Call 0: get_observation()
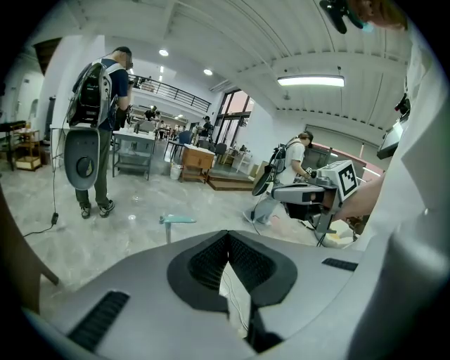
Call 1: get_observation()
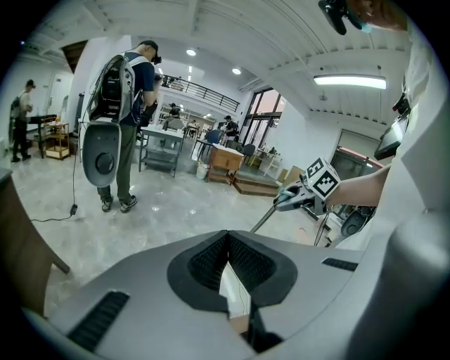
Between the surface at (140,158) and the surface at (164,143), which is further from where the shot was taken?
The surface at (164,143)

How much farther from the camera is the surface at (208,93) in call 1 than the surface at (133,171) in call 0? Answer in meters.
2.72 m

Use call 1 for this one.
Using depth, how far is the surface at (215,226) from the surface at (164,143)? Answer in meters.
2.55 m

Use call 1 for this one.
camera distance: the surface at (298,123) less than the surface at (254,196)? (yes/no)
No

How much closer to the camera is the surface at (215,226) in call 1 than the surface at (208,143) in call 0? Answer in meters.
1.71 m

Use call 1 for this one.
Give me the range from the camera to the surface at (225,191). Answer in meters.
2.11 m

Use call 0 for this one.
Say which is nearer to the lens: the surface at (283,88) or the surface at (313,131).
The surface at (283,88)

